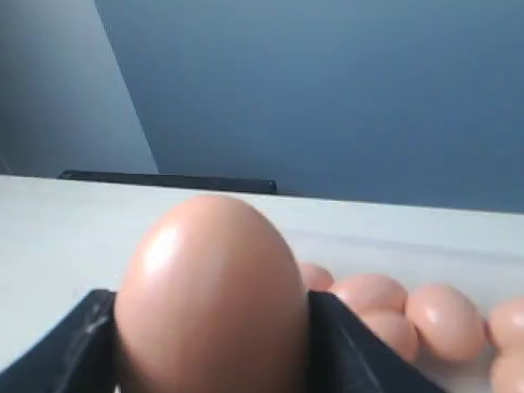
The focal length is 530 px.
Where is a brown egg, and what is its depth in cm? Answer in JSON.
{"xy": [212, 315], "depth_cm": 9.8}
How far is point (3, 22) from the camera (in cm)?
127.3
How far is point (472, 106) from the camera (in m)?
0.72
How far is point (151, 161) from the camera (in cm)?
123.6
